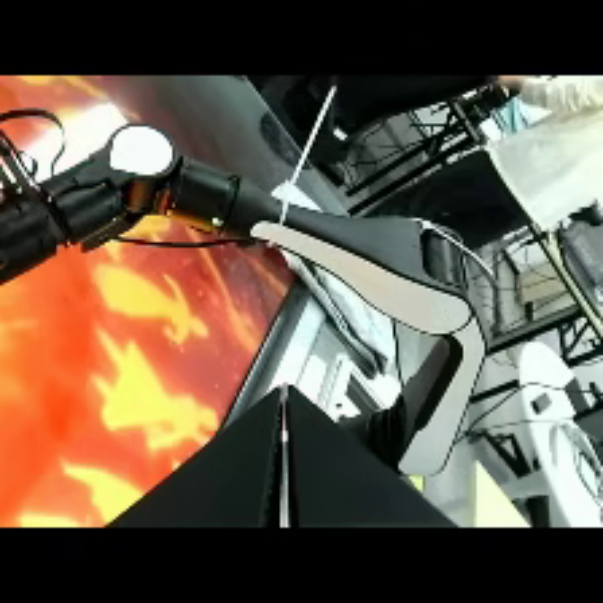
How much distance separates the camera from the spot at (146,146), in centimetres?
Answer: It's 50.4 centimetres away.
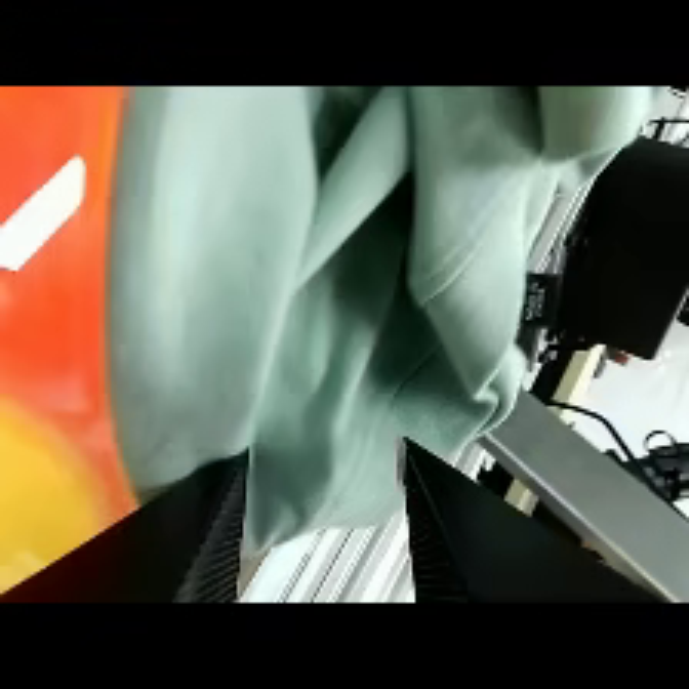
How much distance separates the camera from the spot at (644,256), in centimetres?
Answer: It's 43.2 centimetres away.
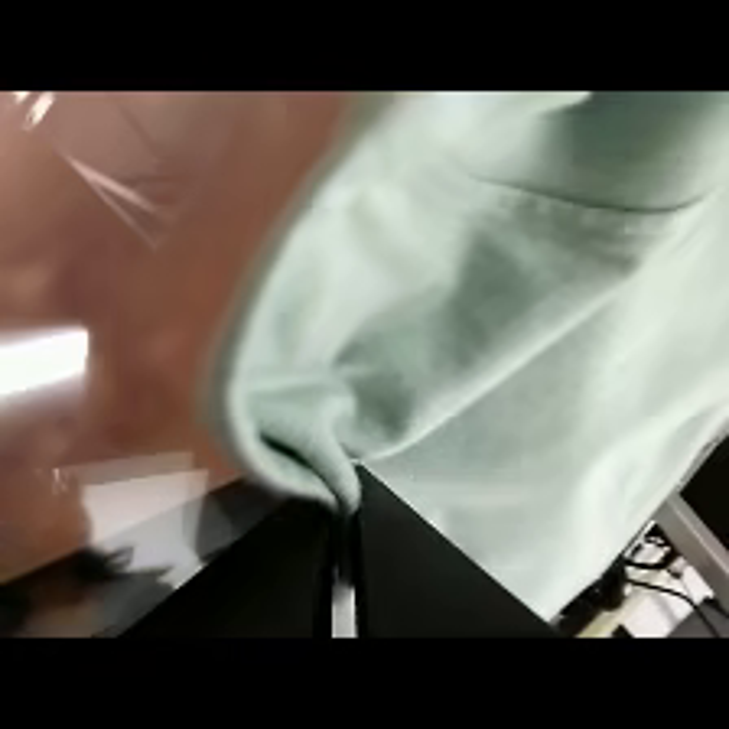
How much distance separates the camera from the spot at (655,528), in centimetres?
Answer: It's 68.8 centimetres away.
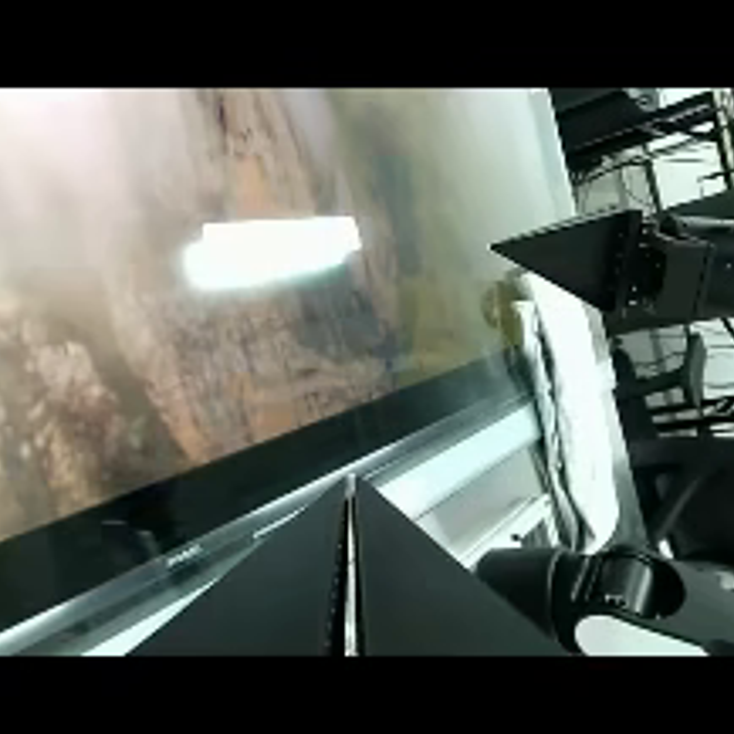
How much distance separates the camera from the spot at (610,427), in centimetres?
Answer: It's 110.9 centimetres away.
